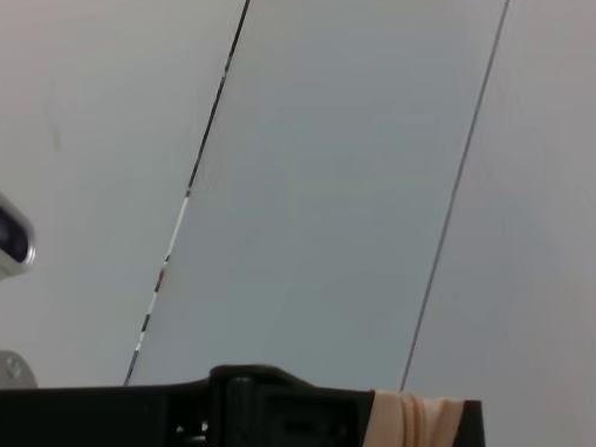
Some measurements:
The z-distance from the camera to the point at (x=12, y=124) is 74 centimetres.
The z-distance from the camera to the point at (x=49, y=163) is 77 centimetres.
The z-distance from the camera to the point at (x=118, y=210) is 81 centimetres.
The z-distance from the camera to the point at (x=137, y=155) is 82 centimetres.
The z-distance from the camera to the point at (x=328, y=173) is 68 centimetres.
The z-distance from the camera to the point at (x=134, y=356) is 83 centimetres.
